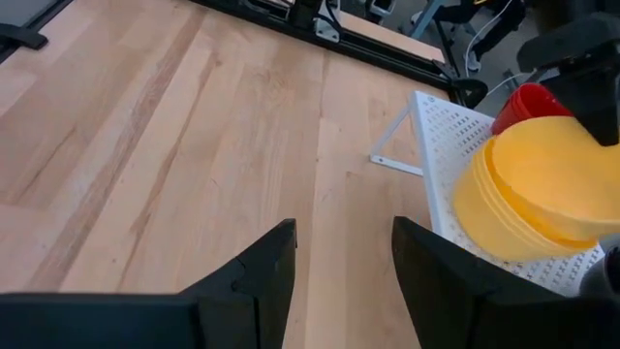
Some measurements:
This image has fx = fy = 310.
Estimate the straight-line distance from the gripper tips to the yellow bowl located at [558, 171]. Around 0.27 metres
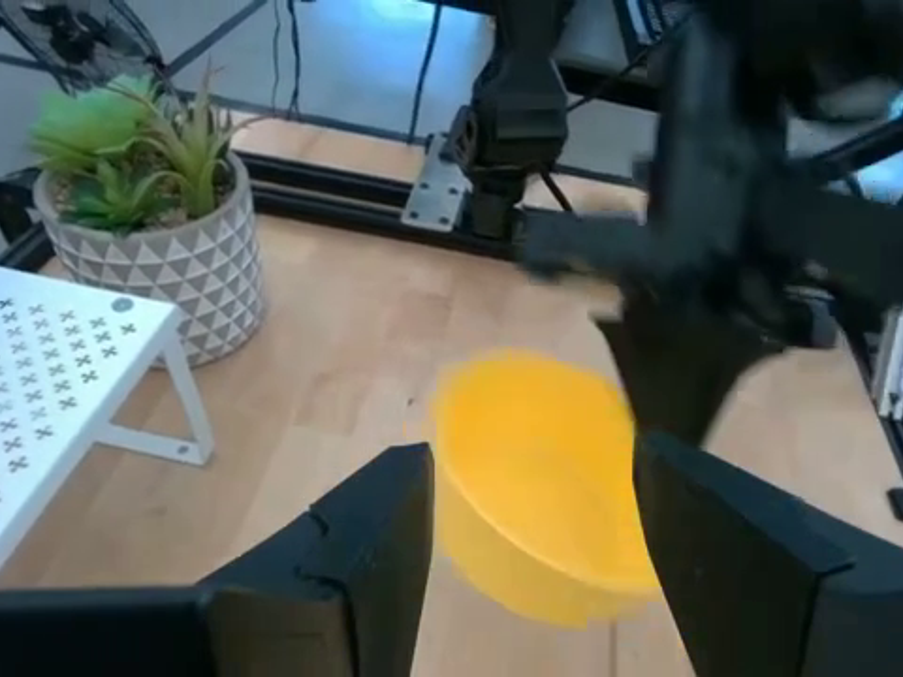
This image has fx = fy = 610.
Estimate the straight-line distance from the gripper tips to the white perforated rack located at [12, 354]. Around 0.28 metres
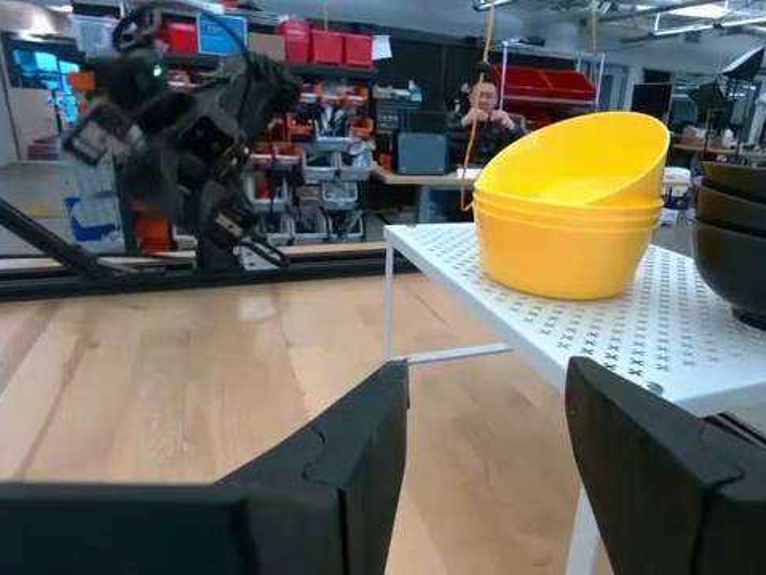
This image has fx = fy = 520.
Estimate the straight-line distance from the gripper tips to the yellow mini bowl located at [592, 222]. Around 0.19 metres
